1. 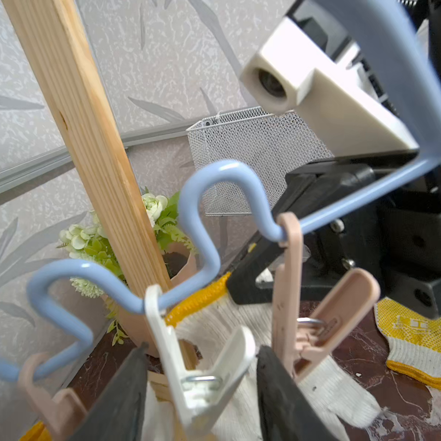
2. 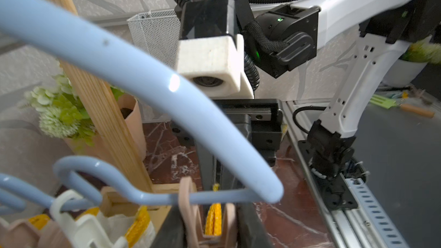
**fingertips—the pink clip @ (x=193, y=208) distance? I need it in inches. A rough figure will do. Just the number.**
1

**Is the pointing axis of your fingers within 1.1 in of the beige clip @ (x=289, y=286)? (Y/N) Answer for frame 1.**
N

